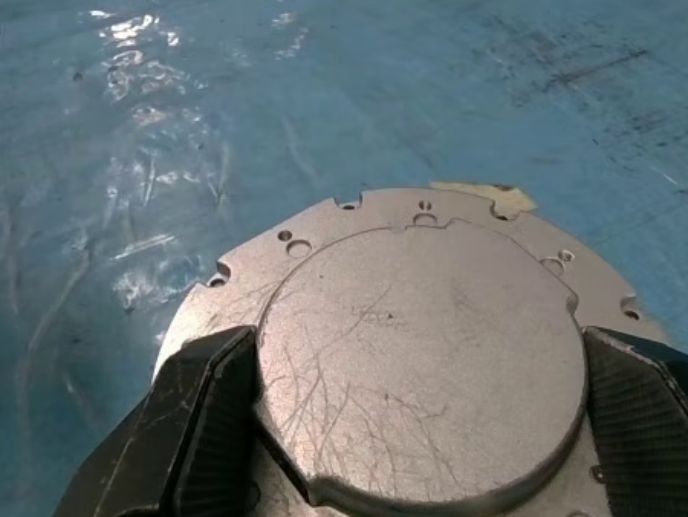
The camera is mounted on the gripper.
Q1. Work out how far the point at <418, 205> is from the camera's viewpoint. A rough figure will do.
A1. 128 millimeters

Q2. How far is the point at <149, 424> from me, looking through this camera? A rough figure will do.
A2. 71 millimeters

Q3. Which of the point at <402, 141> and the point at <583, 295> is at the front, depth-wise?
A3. the point at <583, 295>

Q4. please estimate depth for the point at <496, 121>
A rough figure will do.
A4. 237 millimeters

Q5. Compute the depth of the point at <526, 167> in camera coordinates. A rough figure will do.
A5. 215 millimeters

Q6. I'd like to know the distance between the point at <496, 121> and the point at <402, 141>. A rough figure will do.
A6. 38 millimeters

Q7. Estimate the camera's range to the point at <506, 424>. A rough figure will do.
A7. 87 millimeters

